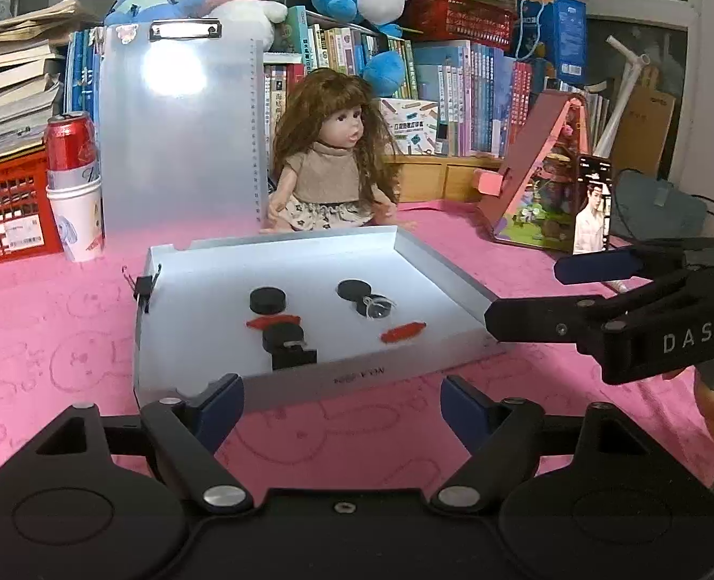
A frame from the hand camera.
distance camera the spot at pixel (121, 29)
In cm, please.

36.9 centimetres.

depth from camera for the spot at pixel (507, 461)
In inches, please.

2.7 inches.

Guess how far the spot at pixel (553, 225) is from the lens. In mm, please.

557 millimetres.

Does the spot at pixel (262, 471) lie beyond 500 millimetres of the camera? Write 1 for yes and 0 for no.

0

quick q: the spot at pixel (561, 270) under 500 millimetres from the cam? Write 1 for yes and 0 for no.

1

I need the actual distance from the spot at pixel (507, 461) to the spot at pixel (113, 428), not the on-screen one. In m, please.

0.091 metres.

